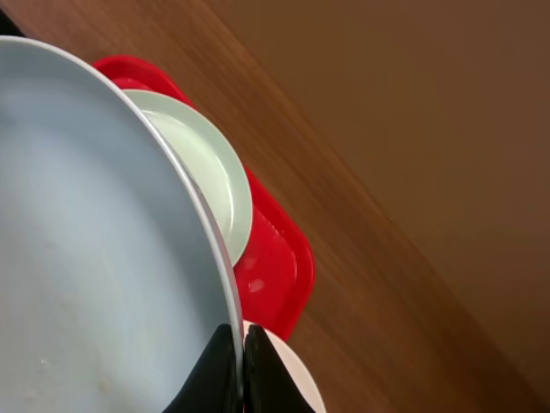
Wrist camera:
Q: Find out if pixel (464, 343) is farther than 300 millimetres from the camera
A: yes
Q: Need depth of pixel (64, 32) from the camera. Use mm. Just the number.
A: 318
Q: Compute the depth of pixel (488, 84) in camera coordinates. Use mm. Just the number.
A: 409
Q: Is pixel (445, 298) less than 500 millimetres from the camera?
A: no
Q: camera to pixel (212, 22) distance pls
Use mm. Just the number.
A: 462
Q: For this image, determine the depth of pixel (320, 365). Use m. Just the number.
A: 0.391
